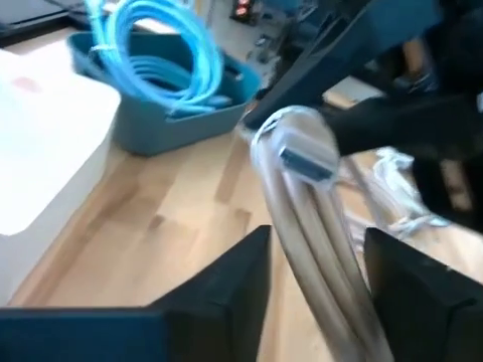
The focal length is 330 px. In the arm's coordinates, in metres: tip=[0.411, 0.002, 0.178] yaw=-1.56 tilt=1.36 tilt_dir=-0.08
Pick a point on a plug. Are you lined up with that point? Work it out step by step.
Plug: pixel (307, 155)
Where the gripper would land if it went straight down: below the picture
Error right in the picture ≈ -0.016 m
Error up in the picture ≈ -0.001 m
Picture right, in the arm's axes = (cos(yaw), sin(yaw)) = (cos(-1.56), sin(-1.56)) = (0.011, -1.000)
Picture up, in the arm's axes = (-sin(yaw), cos(yaw)) = (1.000, 0.011)
Move = error right · picture right + error up · picture up = -0.016 · (0.011, -1.000) + (-0.001) · (1.000, 0.011) = (-0.001, 0.016) m
Target = tip + move = (0.411, 0.002) + (-0.001, 0.016) = (0.410, 0.018) m
Distance to move = √((-0.001)² + 0.016²) = 0.016 m
Lined up (within 0.02 m)? 0.016 < 0.02, so yes
